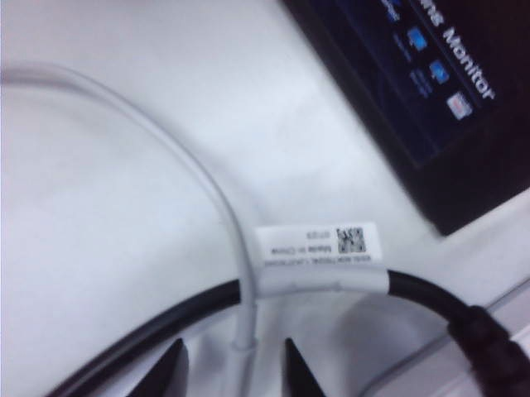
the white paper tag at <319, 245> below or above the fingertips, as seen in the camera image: Above.
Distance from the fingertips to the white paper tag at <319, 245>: 3.4 cm.
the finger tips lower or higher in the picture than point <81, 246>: Lower.
